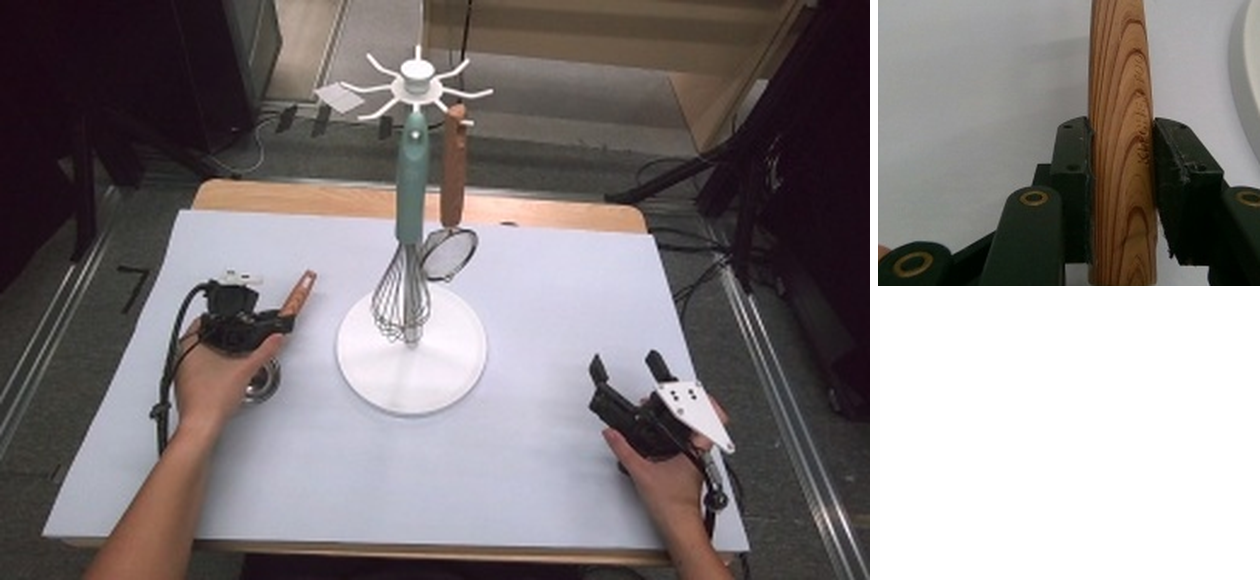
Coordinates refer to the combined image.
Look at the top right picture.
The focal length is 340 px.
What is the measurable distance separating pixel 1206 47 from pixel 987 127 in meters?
0.11

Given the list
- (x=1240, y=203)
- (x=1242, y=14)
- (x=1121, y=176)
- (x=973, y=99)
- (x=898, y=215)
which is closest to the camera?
(x=1240, y=203)

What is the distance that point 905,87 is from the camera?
5.45 inches

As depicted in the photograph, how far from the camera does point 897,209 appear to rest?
0.393 ft

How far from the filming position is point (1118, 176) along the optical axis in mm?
93

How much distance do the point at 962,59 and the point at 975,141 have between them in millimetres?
39

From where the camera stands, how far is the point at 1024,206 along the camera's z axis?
71 millimetres

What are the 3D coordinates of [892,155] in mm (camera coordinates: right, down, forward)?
(-65, 5, 127)

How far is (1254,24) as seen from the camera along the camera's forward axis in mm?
160

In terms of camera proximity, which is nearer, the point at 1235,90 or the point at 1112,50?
the point at 1112,50

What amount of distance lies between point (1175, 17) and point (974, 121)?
0.373 ft

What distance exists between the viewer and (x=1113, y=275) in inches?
3.45

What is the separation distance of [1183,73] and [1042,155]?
3.11 inches

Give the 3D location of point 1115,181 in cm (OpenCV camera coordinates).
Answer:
(1.3, 1.1, 9.3)

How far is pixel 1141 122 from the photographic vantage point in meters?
0.10

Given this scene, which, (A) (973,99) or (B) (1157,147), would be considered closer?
(B) (1157,147)

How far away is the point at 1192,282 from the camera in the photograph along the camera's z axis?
120 millimetres
